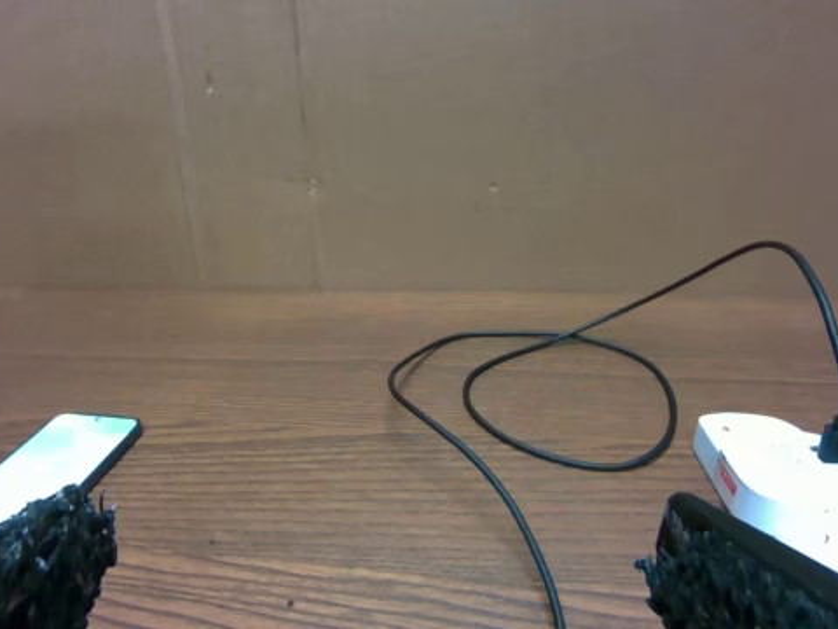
The forward distance from the fingertips along the gripper's pointing direction to the white adapter is 14 centimetres.
The phone lies roughly 38 centimetres from the fingertips.
Relative to the end effector, the white adapter falls on the right.
